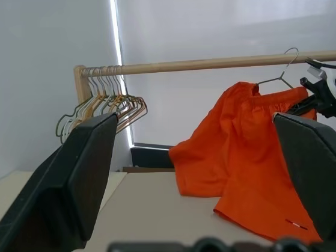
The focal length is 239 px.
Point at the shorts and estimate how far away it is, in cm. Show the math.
Pixel: (240, 135)
Endpoints: (235, 84), (247, 229)
Span in pixels = sqrt((247 - 235)^2 + (229 - 84)^2) = 145 px
Actual span ≈ 34.1 cm
Distance from the camera = focal length * actual span / span in pixels = 239 * 34.1 / 145 = 56.2 cm
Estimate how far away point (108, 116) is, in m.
0.10
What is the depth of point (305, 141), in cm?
8.2
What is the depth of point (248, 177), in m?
0.56
